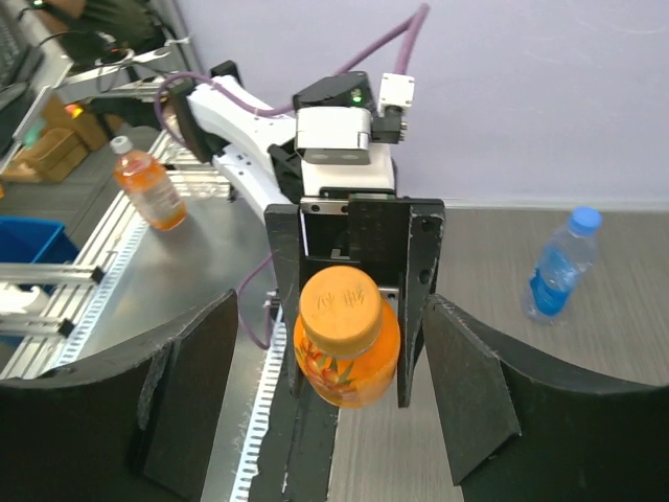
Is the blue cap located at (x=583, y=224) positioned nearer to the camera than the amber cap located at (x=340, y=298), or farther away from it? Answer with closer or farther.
Farther.
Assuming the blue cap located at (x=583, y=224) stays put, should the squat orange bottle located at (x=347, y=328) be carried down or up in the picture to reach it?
Up.
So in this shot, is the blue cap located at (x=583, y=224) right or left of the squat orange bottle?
Right.
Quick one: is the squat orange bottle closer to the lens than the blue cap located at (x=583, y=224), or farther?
Closer.
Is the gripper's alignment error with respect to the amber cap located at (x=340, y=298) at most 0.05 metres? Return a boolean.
True
